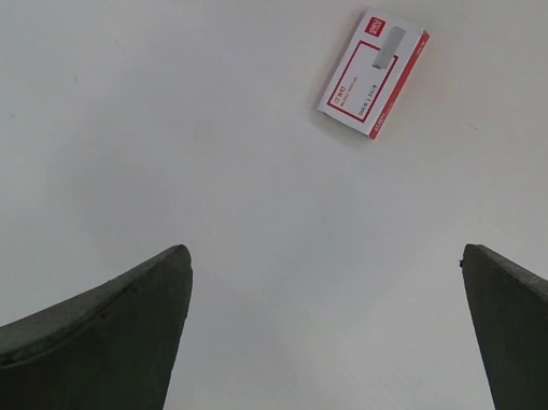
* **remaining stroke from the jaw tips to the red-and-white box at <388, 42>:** 16.3 centimetres
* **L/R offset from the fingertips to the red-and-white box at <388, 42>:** Right by 3.5 centimetres
